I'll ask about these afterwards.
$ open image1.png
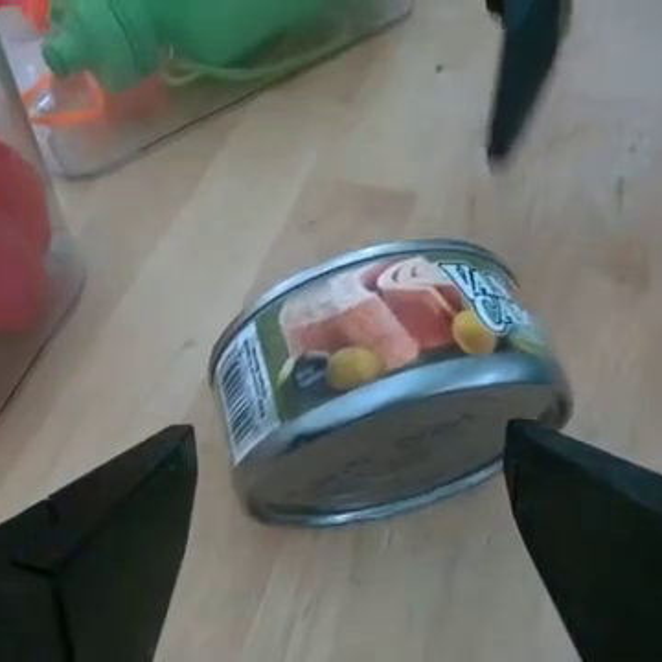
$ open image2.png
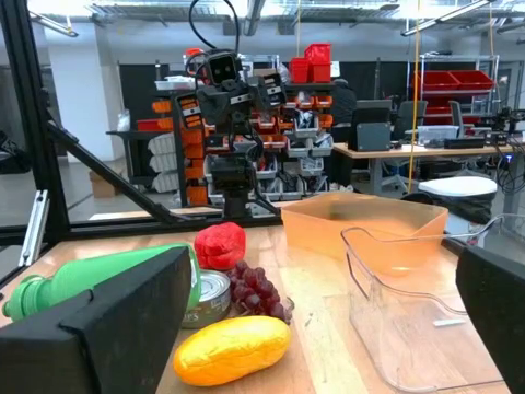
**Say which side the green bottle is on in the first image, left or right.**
Left

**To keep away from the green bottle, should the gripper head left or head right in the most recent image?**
Right

